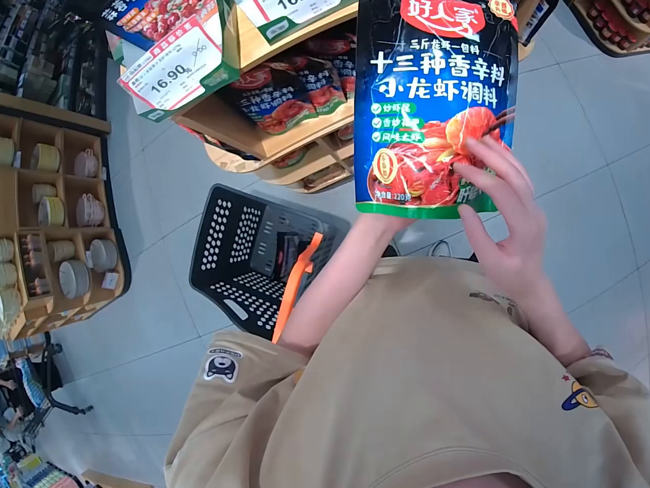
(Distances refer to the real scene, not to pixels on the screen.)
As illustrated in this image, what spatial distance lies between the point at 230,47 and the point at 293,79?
219 mm

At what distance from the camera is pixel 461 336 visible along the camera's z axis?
25.6cm

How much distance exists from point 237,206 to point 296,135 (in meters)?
0.53

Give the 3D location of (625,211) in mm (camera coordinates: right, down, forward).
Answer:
(1623, -175, 1098)

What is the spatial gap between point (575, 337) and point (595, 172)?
159.2cm

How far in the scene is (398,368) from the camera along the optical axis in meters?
0.22

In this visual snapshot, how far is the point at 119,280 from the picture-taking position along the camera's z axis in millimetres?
1835

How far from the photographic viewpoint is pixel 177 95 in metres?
0.39

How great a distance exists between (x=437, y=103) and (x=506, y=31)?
0.13 m

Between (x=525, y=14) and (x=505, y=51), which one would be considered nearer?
(x=505, y=51)

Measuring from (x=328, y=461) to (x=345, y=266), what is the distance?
0.23 m

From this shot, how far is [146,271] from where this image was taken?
1.83 metres

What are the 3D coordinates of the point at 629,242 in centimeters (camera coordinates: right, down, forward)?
(167.5, 0.2, 111.3)

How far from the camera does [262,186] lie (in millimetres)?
1595

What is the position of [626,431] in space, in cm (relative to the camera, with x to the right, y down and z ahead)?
(20.4, 14.0, 10.9)

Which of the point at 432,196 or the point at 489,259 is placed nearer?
the point at 489,259

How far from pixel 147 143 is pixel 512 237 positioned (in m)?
2.23

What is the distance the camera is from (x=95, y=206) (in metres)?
1.76

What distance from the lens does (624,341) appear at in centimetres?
125.6

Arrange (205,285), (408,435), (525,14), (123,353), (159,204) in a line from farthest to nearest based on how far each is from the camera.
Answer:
1. (123,353)
2. (159,204)
3. (205,285)
4. (525,14)
5. (408,435)

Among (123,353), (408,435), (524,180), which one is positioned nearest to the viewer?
(408,435)

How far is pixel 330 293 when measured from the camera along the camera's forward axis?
37.3 cm

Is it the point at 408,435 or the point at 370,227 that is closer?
the point at 408,435
